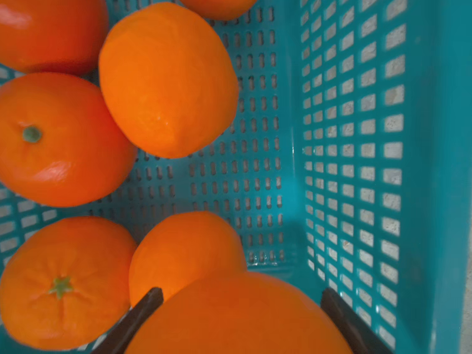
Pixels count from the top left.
Is the fruit @ (x=168, y=78) too wide to be grasped by fingers that can open only to 3.4 cm?
A: Yes
B: No
-> A
Moving the fruit @ (x=168, y=78) horizontally to reach the basket @ (x=336, y=171): right or left?
A: left
B: right
-> B
Can you tell me if the orange @ (x=191, y=248) is right or left of the basket @ (x=336, y=171) in this shot?
A: left
B: right
-> A
